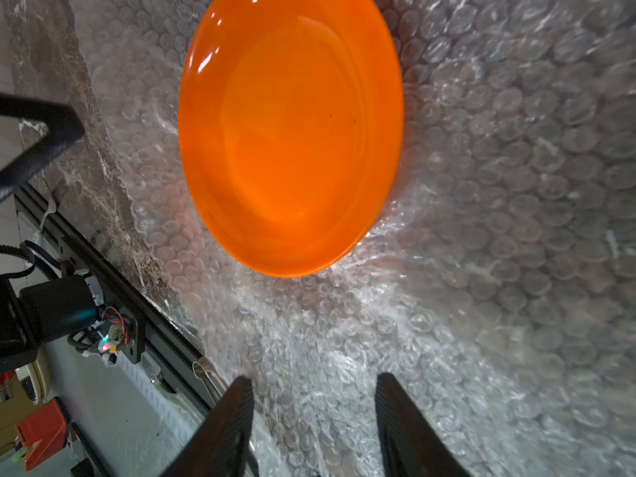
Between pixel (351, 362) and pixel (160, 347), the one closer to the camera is pixel (351, 362).
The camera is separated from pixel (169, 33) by 195 mm.
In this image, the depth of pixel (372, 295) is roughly 152 mm.
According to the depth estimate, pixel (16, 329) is 262 mm from the camera.
